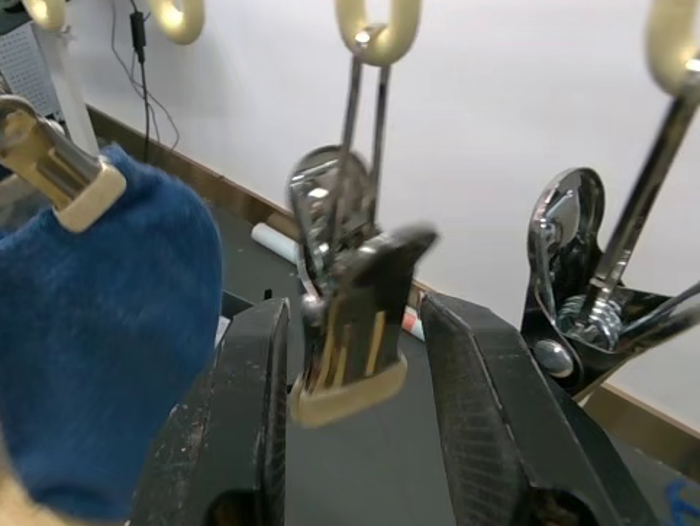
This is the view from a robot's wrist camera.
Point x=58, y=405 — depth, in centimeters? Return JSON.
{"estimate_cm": 18.2}
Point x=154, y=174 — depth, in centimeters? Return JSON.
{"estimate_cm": 17.0}
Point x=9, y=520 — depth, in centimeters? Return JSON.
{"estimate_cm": 27.0}
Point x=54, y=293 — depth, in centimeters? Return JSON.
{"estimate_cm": 15.9}
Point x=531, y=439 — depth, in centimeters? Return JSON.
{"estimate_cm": 6.6}
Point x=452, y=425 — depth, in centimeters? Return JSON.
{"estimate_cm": 8.4}
